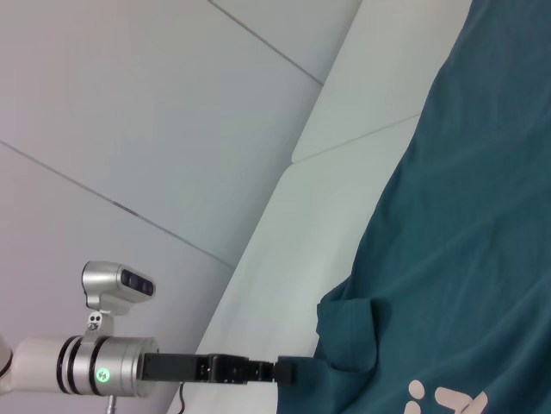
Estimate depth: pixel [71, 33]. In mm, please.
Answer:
899 mm
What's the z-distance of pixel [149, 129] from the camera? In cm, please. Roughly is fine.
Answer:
94 cm
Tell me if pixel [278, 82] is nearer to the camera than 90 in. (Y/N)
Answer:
Y
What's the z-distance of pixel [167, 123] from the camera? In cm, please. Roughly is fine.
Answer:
96 cm
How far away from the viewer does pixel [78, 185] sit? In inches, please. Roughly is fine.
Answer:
35 in
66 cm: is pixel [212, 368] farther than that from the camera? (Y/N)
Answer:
N
